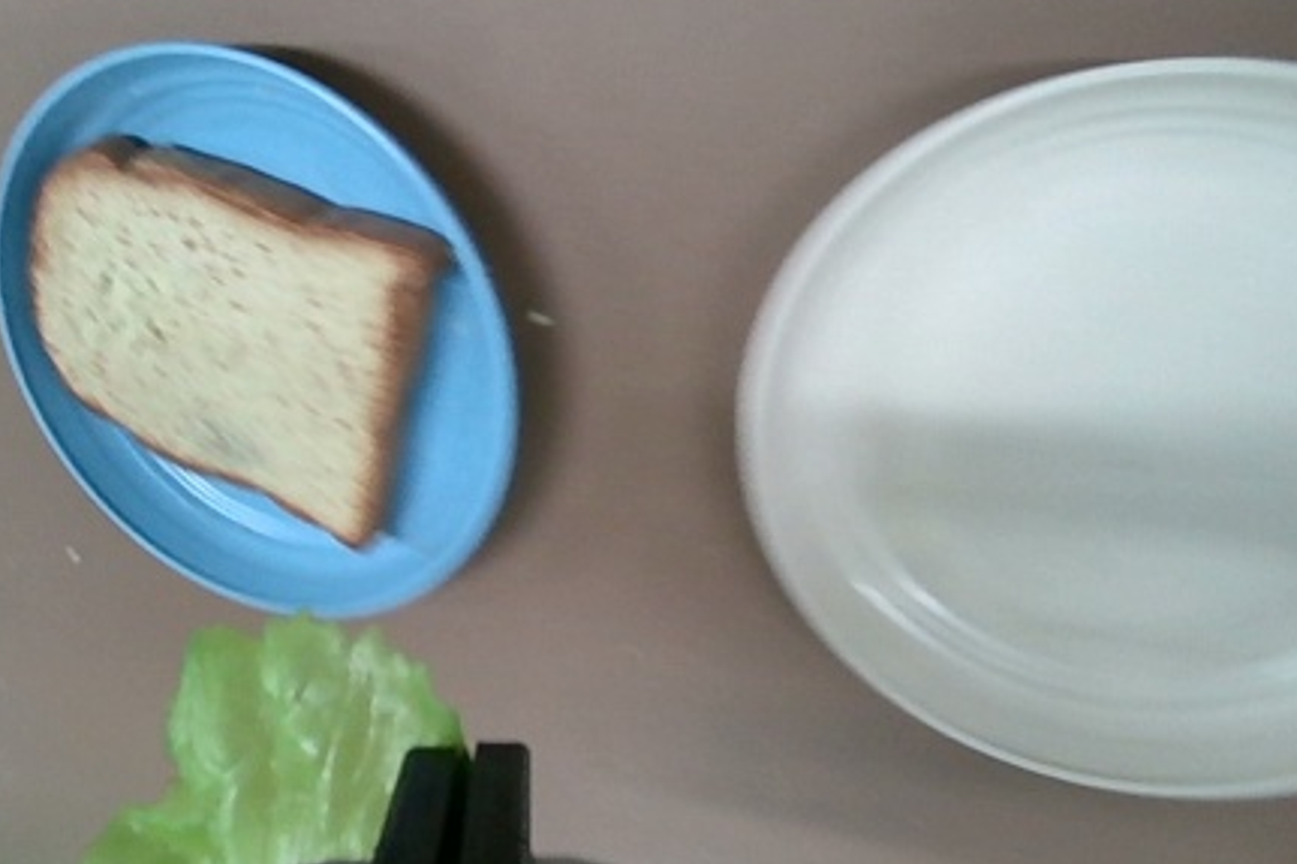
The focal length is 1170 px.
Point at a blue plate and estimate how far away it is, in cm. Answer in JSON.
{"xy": [230, 103], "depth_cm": 38.9}
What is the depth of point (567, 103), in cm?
34.9
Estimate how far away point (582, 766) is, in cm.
46.0
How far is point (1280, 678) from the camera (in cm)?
31.9
